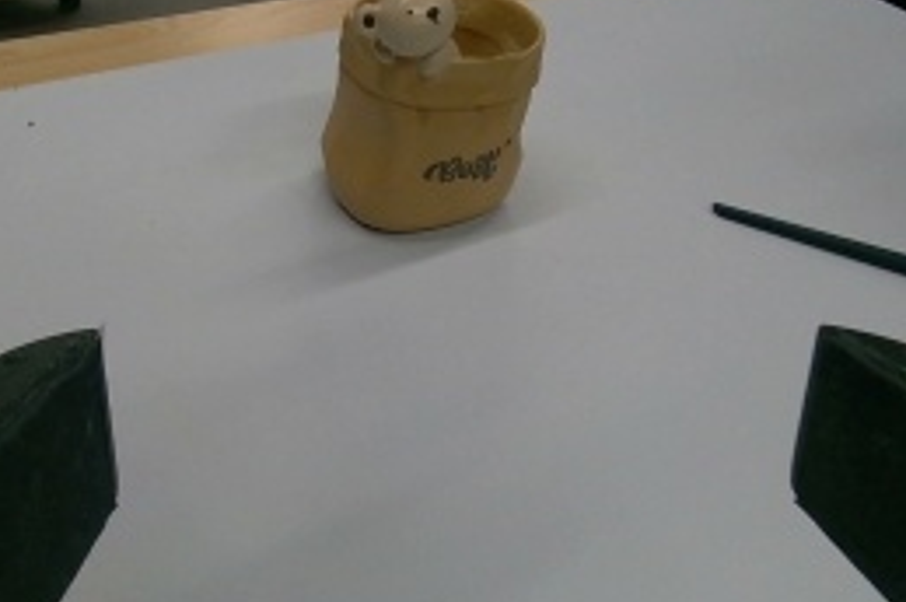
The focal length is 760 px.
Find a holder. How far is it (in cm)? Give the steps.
Pixel: (435, 106)
Edges: (336, 78), (524, 120)
Size in pixels = √((524 − 336)² + (120 − 78)²) = 193 px
Actual size ≈ 7.5 cm
Depth = focal length × actual size ÷ size in pixels = 760 × 7.5 ÷ 193 = 29.5 cm
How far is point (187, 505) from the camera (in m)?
0.222
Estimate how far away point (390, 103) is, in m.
0.278
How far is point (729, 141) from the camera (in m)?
0.396
